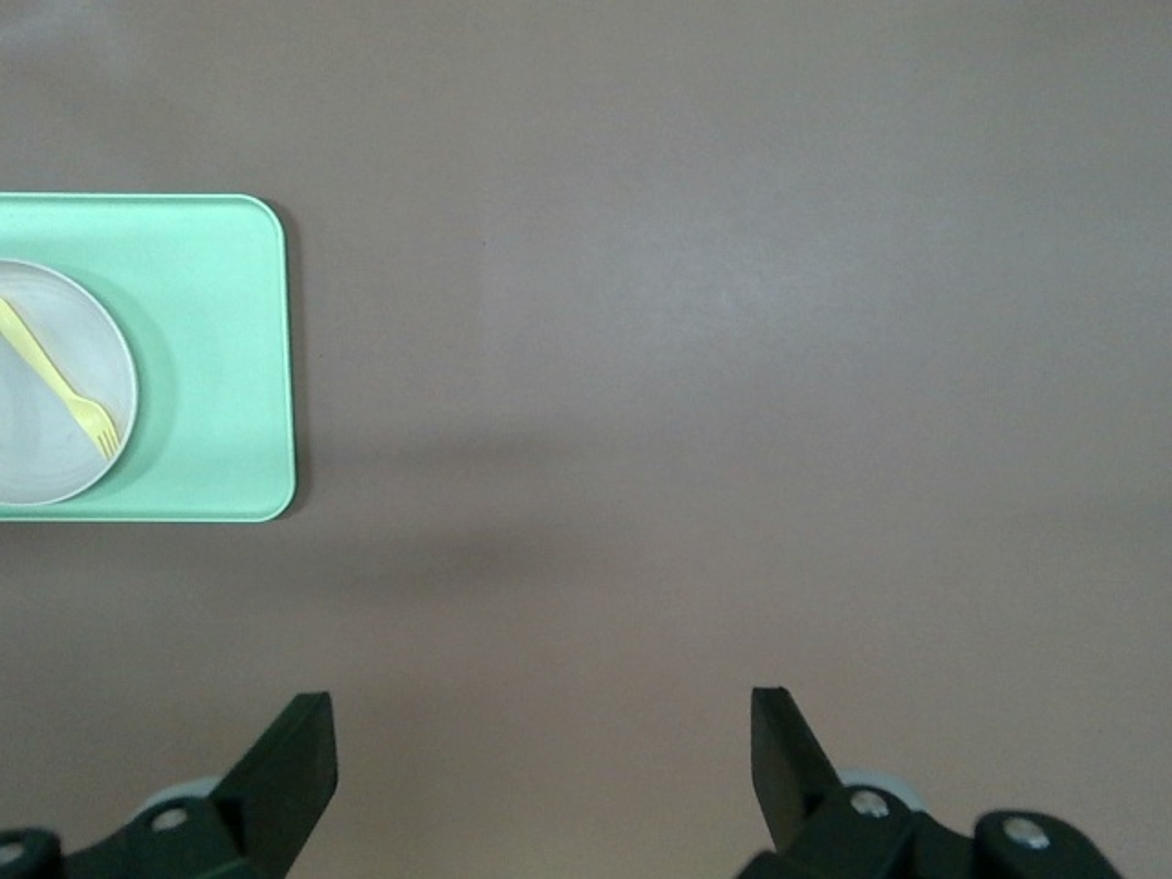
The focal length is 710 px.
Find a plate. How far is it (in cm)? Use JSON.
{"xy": [37, 449], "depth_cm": 58.7}
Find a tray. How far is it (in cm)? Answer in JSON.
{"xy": [211, 348], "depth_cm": 57.9}
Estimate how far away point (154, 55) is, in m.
0.55
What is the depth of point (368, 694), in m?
0.62
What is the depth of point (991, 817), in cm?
10.0
